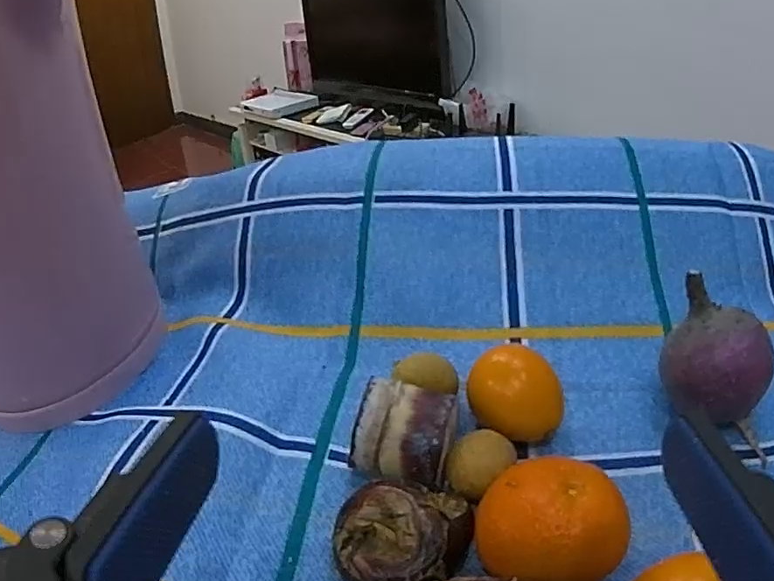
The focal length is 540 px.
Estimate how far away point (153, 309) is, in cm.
27.0
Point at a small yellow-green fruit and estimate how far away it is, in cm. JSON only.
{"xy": [427, 371], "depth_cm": 21.0}
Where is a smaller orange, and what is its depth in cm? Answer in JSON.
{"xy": [514, 387], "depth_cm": 19.7}
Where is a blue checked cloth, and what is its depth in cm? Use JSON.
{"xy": [310, 269], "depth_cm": 29.0}
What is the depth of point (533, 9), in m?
1.450
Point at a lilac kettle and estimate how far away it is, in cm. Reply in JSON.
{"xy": [4, 193], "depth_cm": 17.2}
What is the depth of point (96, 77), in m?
3.354
